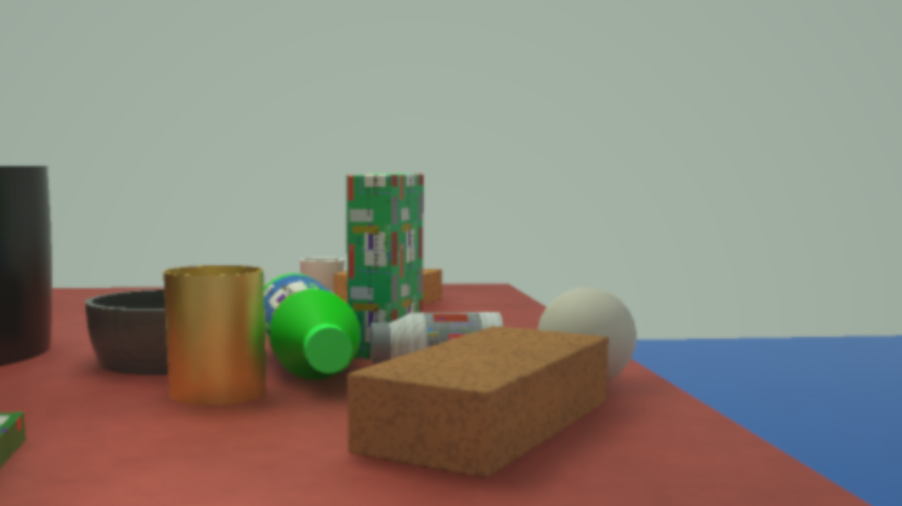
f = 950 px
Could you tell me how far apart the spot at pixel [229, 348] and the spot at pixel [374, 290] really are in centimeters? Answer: 16
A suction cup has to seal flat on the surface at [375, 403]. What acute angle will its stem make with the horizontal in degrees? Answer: 0
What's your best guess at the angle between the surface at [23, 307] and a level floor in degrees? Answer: 86
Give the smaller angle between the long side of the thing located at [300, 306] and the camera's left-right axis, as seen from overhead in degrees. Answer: 73
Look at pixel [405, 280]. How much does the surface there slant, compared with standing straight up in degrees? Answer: 0
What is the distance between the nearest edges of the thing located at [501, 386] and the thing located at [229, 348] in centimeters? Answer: 12
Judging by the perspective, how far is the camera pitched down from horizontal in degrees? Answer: 5
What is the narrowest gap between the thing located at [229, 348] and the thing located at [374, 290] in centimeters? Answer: 11
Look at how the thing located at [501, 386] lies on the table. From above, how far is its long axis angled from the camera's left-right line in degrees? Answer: 62
